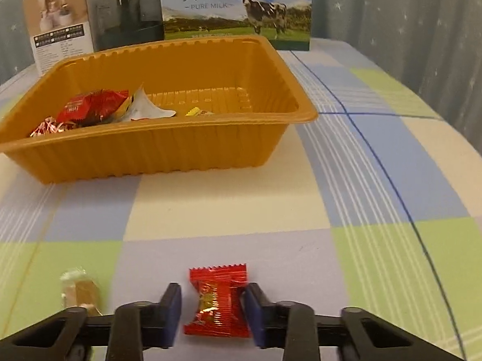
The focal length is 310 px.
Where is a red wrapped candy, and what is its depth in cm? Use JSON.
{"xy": [217, 302], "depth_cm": 14.5}
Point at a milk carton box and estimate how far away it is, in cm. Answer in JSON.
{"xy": [237, 2], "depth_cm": 44.4}
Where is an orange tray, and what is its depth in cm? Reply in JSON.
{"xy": [172, 156], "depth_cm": 23.7}
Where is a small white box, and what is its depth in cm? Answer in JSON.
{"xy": [60, 32], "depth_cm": 45.8}
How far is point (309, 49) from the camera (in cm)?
51.9
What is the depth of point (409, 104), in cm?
34.3
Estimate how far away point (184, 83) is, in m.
0.36
